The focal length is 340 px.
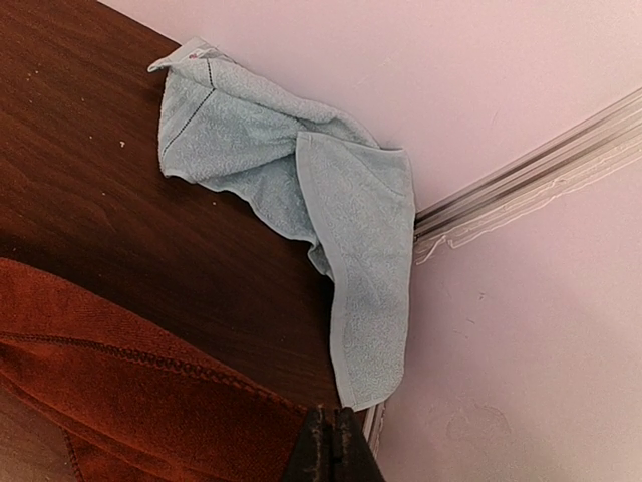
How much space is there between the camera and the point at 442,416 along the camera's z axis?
1.017ft

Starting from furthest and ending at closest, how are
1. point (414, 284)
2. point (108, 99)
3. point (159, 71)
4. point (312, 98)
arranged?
point (414, 284), point (312, 98), point (159, 71), point (108, 99)

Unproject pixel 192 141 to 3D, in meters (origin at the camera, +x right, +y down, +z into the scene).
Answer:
(-0.126, -0.092, 0.294)

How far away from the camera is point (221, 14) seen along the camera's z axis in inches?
11.92

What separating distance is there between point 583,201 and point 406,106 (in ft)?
0.73

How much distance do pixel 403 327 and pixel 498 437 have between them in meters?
0.16

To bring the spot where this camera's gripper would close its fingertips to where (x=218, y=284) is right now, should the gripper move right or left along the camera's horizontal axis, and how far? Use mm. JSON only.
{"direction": "left", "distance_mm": 94}

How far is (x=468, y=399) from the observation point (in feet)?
0.98

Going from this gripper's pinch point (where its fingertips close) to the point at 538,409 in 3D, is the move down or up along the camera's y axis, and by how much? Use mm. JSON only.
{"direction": "down", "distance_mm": 95}

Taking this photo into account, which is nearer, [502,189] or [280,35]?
[280,35]

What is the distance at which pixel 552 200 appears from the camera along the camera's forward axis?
1.070 ft

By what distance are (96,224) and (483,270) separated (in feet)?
1.31

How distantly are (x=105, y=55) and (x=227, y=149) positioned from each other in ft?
0.61

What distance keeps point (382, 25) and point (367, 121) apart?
0.399 ft

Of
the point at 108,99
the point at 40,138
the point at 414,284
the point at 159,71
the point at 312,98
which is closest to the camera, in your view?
the point at 40,138

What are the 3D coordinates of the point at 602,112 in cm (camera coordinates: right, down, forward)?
(30.2, -13.7, 26.8)

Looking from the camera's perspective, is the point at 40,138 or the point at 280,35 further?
the point at 280,35

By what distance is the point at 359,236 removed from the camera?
0.36 metres

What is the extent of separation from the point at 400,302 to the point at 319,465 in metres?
0.33

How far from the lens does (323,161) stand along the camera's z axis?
36.6 centimetres

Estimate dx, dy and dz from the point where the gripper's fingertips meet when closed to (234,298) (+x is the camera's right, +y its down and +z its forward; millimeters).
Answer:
(-81, -3, 191)

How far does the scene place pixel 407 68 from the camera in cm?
31.6

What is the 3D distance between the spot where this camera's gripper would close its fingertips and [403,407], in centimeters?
31.5

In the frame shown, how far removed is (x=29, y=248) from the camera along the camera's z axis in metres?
0.19

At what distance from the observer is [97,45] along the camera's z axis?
0.28m

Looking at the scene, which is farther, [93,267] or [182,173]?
[182,173]

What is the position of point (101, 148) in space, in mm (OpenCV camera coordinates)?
(-202, -81, 253)
